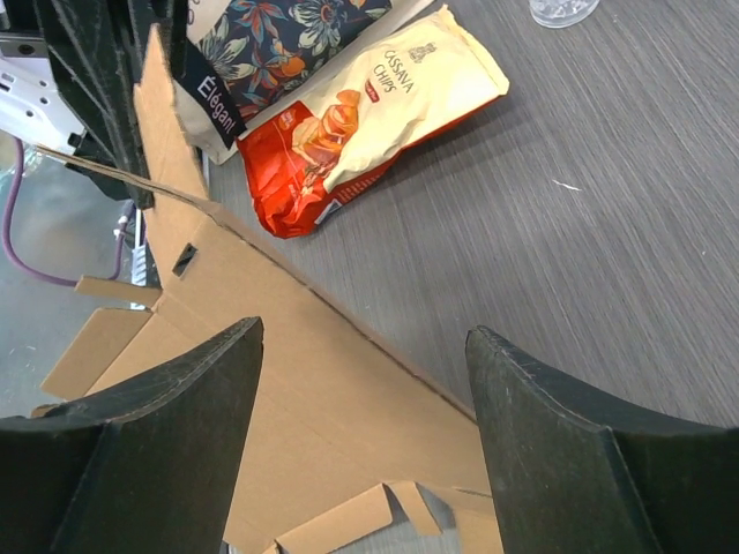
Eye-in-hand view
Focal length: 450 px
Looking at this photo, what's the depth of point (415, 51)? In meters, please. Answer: Point (415, 51) sits about 0.438m away.
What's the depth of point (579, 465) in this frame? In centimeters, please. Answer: The depth is 7.1cm.
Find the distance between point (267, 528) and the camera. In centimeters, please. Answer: It's about 34.3cm away.
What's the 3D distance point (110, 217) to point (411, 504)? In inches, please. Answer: It's about 22.4in.
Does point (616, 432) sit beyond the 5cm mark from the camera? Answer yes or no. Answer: Yes
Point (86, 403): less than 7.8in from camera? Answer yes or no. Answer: Yes
